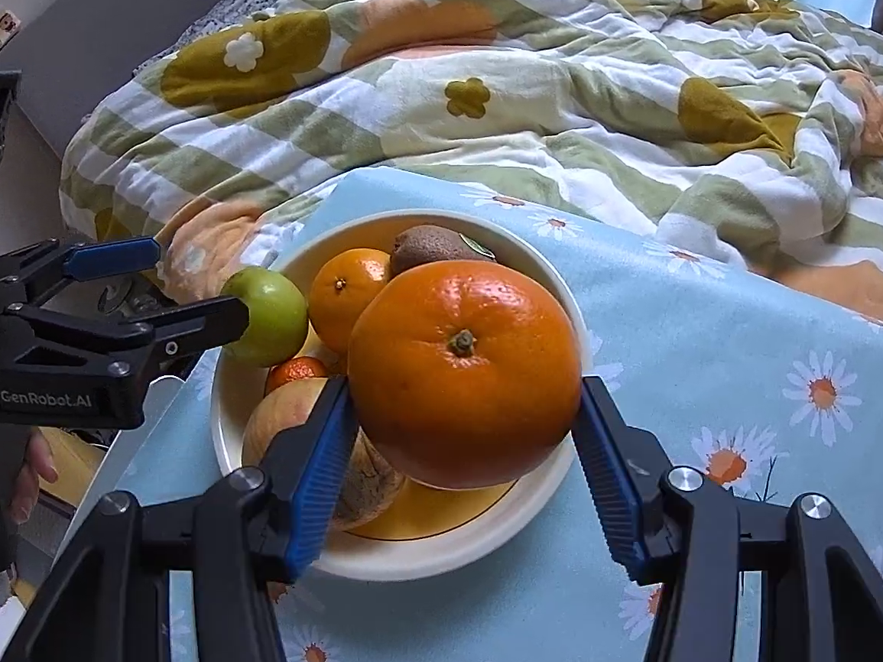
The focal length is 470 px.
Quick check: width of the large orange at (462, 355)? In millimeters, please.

About 53 millimetres.

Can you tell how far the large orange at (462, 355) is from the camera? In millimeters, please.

About 97 millimetres.

